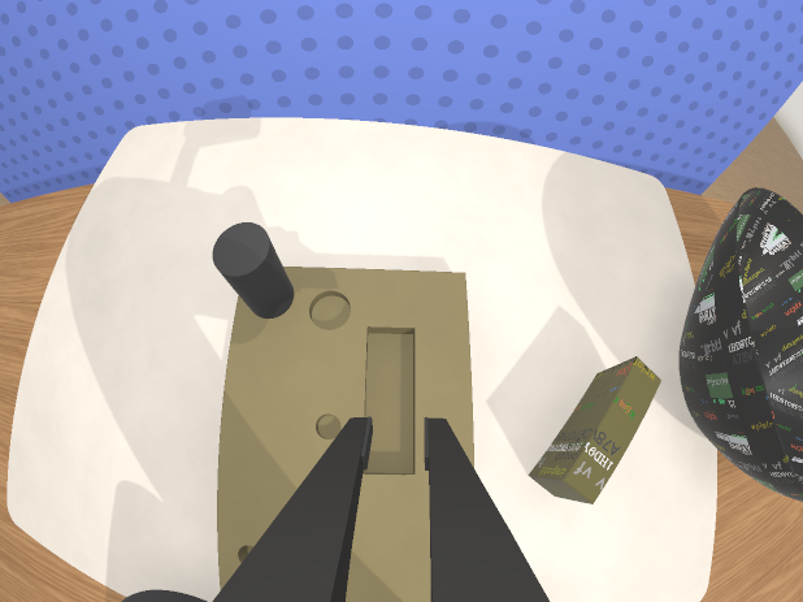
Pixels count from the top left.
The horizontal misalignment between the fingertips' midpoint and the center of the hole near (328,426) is 3 centimetres.
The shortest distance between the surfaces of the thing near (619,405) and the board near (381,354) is 4 centimetres.
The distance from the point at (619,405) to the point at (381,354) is 14 centimetres.
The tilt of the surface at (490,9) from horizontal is 90 degrees.
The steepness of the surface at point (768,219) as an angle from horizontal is 73 degrees.
